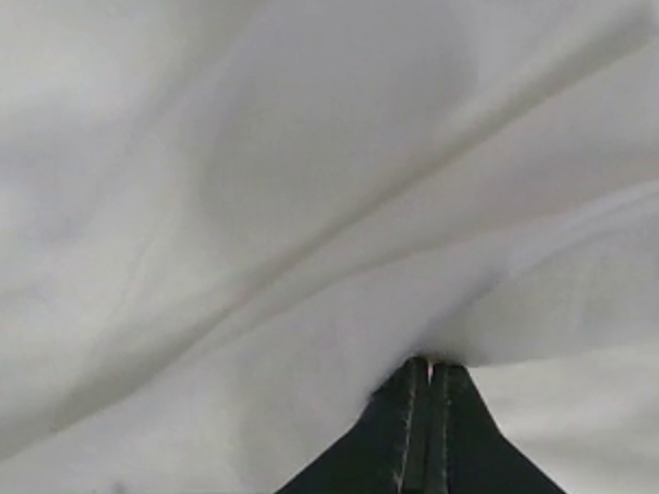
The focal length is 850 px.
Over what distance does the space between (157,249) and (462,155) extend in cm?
5.4

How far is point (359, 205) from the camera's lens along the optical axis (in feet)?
0.469

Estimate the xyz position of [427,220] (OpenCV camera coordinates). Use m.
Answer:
(0.016, -0.004, 0.140)

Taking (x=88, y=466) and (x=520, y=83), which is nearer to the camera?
(x=520, y=83)

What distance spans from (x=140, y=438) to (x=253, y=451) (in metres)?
0.021

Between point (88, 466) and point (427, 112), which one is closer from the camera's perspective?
point (427, 112)

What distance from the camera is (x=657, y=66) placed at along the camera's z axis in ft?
0.421

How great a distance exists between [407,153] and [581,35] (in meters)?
0.033

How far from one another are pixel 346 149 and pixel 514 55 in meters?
0.030

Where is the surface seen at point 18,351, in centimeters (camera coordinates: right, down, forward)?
(-5.5, 1.9, 15.9)

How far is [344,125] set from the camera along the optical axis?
0.138 m

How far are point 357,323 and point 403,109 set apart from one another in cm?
3.6

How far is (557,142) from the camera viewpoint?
13.3 centimetres

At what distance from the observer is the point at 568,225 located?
0.135 meters

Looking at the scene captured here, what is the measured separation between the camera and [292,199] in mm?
143

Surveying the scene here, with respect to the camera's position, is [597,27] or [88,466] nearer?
[597,27]

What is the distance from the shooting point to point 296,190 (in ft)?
0.468

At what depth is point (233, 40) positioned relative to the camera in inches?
5.43

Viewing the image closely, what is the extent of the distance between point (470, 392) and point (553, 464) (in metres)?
0.043

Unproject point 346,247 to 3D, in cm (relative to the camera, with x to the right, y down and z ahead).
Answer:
(0.3, 0.0, 14.5)

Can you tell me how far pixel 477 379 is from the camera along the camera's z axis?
14.6cm
